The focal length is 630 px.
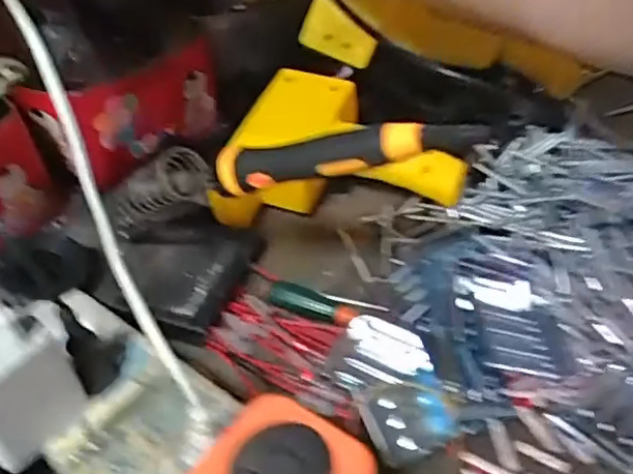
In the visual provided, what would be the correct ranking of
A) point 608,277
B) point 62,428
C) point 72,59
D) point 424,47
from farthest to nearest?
point 424,47, point 72,59, point 608,277, point 62,428

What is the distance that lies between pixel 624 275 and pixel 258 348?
22.5 centimetres

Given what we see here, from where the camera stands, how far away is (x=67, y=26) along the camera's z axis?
0.439m

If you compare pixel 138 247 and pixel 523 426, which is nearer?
pixel 523 426

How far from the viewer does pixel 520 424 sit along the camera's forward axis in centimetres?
32.3

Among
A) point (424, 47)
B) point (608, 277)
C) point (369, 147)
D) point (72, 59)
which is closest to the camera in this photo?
point (369, 147)

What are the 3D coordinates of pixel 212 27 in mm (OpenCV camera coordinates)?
(-85, -172, 522)

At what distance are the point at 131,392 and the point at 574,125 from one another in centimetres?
38.9

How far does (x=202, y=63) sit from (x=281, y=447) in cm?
33.9

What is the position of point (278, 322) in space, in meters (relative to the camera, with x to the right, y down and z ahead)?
(-0.023, 0.051, 0.383)

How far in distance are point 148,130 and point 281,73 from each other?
110mm

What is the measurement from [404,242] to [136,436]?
0.678 ft

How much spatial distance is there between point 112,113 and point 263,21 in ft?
0.511

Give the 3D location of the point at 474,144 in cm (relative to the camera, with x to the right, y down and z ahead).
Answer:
(12.2, -7.2, 49.0)

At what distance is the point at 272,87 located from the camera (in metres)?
0.466

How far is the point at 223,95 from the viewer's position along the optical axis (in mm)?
545

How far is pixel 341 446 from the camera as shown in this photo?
9.98 inches

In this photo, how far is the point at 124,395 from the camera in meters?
0.317

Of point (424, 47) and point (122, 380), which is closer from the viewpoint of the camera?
point (122, 380)

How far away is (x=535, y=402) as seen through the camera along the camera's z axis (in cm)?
33.2

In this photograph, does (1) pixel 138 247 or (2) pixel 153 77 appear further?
(2) pixel 153 77

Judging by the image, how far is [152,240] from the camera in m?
0.425

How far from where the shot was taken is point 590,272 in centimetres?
38.8
